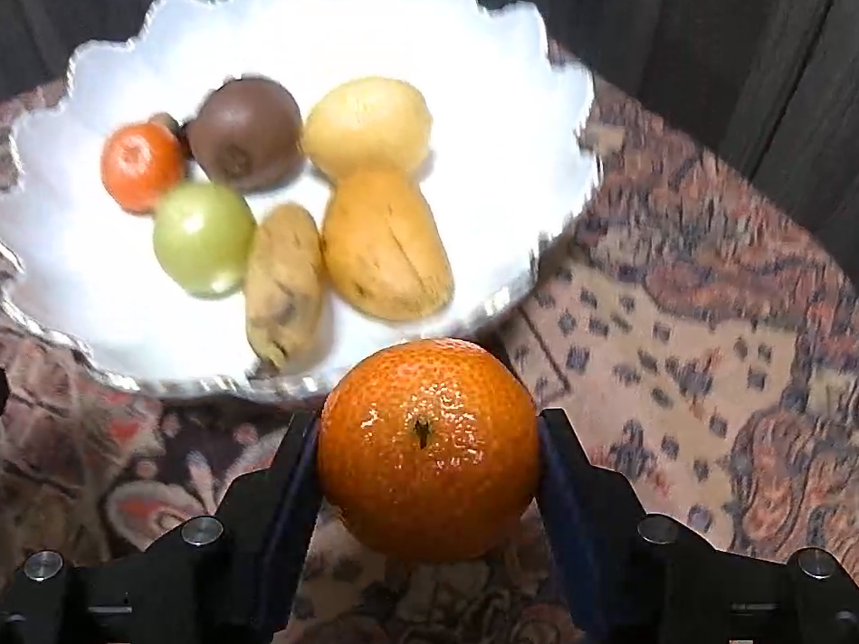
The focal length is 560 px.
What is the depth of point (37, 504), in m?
0.18
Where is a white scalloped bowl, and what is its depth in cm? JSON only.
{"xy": [507, 179], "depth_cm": 25.5}
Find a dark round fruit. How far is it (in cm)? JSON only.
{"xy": [245, 129], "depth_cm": 24.3}
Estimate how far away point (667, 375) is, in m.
0.22
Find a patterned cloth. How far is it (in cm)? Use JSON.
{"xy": [713, 358], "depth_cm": 22.3}
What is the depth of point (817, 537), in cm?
17.1
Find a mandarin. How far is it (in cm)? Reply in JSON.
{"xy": [426, 431], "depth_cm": 9.5}
